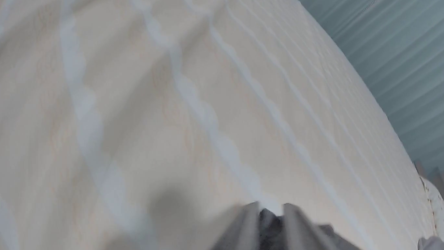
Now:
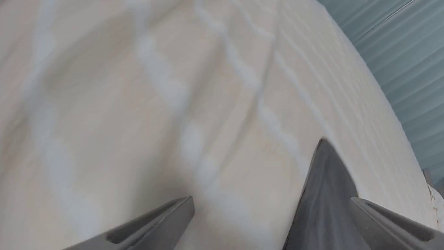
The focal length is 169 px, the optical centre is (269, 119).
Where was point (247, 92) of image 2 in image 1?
[158, 61]
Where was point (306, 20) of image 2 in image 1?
[272, 6]
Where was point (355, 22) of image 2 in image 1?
[336, 13]
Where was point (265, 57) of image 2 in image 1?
[194, 31]
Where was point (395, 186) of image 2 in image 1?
[380, 174]
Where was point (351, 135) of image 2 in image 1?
[313, 115]
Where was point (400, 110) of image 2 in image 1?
[388, 99]
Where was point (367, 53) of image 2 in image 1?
[350, 44]
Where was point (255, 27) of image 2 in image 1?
[192, 6]
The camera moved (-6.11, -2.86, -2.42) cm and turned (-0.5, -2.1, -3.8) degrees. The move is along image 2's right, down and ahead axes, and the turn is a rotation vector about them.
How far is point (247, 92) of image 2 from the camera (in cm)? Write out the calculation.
In image 1: (158, 61)
Lens distortion: too large to triangulate
Depth by eye ~ 14.0 cm
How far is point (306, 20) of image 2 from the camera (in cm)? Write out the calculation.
In image 1: (272, 6)
Lens distortion: too large to triangulate
Depth by eye ~ 41.7 cm
